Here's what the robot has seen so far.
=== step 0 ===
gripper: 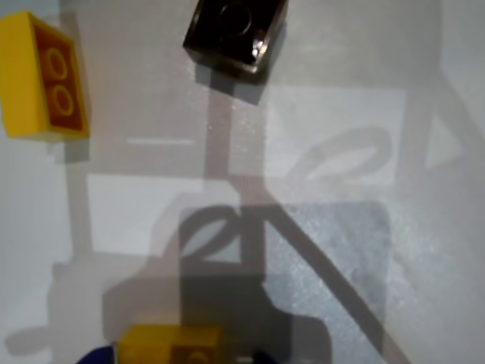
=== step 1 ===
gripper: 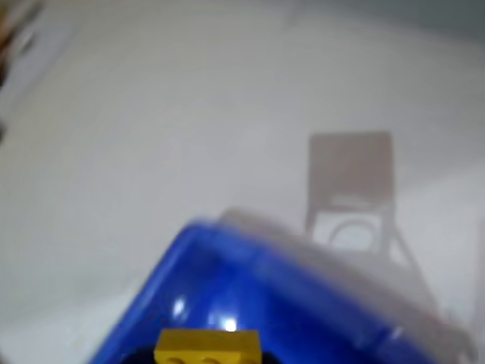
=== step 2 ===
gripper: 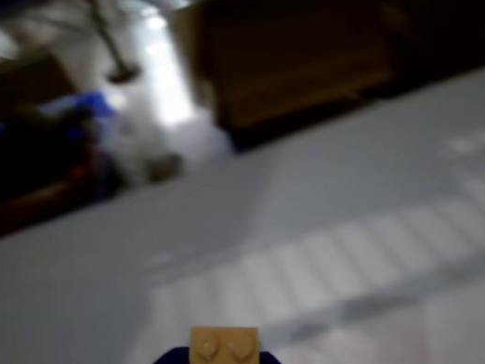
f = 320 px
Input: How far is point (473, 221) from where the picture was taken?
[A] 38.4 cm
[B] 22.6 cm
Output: B
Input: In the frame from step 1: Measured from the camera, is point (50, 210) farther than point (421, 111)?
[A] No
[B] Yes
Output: B
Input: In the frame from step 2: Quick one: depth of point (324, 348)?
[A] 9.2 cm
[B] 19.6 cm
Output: B
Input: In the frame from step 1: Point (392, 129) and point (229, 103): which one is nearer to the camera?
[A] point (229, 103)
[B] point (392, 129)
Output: B
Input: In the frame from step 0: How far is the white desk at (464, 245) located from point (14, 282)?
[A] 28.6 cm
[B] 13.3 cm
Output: B
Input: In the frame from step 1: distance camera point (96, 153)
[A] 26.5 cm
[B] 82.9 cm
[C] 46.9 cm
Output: A
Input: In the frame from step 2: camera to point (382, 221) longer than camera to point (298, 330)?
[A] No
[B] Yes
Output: B
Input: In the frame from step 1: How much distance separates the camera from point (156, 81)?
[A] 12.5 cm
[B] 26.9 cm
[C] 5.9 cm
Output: B
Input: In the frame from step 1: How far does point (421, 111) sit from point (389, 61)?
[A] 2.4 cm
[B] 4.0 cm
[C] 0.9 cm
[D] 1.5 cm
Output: B
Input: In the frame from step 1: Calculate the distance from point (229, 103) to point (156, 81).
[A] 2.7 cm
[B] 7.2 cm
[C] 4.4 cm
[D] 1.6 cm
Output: B
